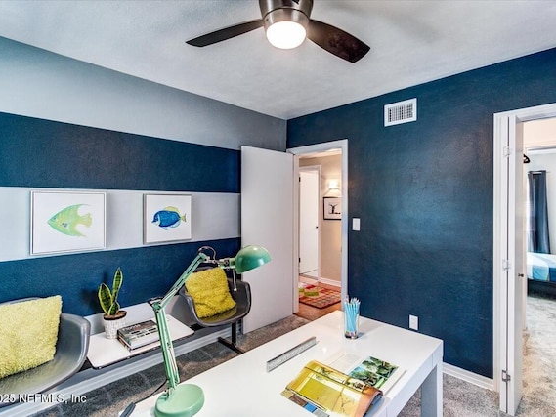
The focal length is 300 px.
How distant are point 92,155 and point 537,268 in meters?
5.93

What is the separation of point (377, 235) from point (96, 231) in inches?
99.0

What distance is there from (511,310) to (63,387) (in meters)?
3.28

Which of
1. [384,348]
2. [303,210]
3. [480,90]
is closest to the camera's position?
[384,348]

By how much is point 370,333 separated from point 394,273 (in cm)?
119

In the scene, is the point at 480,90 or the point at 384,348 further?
the point at 480,90

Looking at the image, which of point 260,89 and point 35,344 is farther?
point 260,89

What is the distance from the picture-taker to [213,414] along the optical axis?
3.74ft

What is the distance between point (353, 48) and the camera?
1638 mm

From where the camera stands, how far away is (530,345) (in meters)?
2.95

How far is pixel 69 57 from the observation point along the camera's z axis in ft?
7.64

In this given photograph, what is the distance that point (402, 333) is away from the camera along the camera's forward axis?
1.84 meters

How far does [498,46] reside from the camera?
203 cm

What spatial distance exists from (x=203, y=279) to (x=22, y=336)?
1.33 metres

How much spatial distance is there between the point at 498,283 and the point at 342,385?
1.73 metres

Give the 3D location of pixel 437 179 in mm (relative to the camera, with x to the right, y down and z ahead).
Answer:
(1415, -260, 2590)

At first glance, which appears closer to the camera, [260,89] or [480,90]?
[480,90]

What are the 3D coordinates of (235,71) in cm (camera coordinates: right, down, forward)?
(-36, -115, 253)

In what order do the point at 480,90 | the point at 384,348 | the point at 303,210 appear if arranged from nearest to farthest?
the point at 384,348, the point at 480,90, the point at 303,210

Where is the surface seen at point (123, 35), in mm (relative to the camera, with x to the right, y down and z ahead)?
(-1010, -1136, 2014)

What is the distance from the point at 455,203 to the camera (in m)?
2.48

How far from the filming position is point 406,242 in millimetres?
2788

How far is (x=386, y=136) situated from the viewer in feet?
9.66
